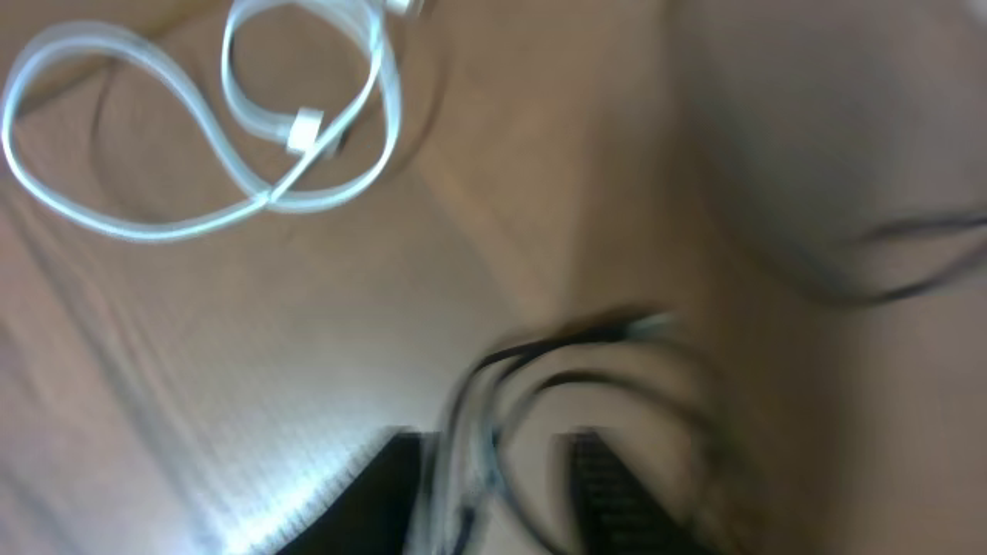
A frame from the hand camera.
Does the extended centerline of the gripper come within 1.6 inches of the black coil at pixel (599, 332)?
nope

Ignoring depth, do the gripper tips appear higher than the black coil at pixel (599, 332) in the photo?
nope

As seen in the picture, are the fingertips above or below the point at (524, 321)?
below

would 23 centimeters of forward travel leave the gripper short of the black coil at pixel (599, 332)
nope

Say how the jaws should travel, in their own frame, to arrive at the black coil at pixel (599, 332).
2.1 inches to the right, 2.8 inches down and 6.2 inches forward

